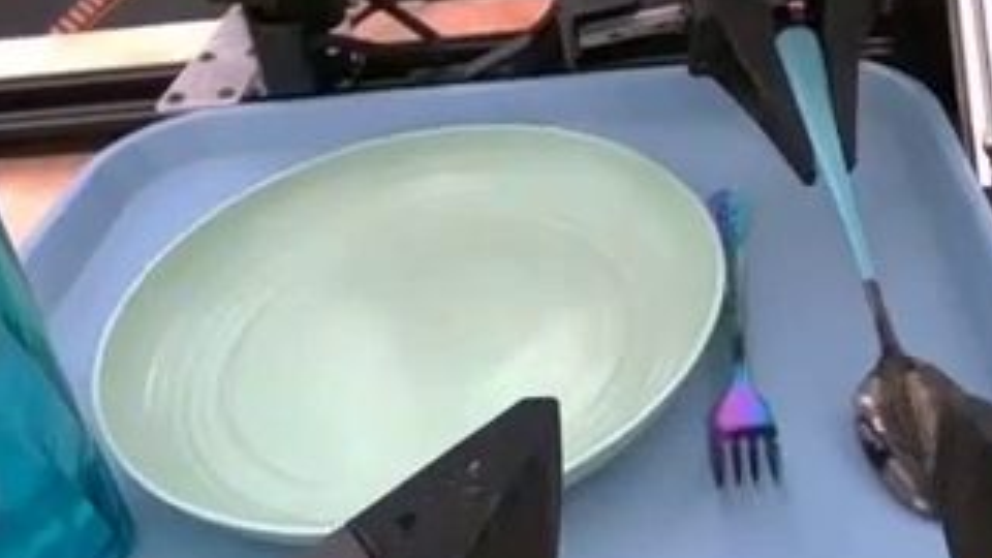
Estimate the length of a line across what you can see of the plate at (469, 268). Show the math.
Real size ≈ 24.0 cm
Edges: (93, 393), (721, 258)
Size in pixels = √((721 − 93)² + (393 − 258)²) = 642 px
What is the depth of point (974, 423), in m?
0.10
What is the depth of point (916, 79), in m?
0.52
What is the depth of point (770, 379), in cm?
39.1
